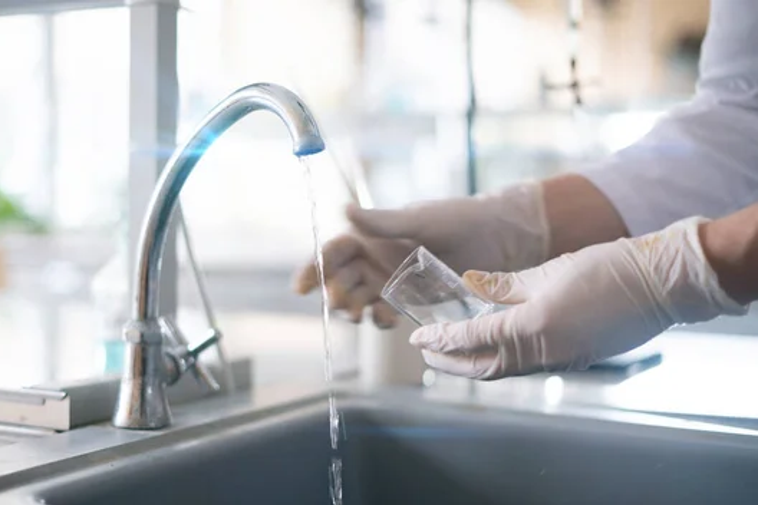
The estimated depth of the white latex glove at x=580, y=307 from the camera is 103.0 centimeters.
